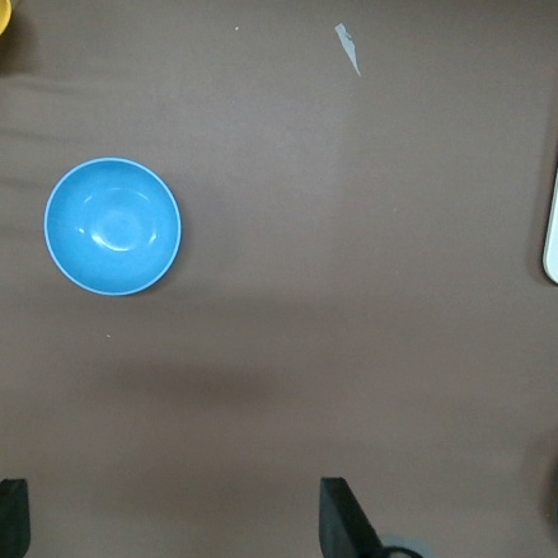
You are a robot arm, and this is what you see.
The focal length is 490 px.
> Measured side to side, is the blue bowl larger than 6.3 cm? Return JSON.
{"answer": true}
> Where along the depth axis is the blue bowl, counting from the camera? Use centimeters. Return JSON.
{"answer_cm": 51.7}
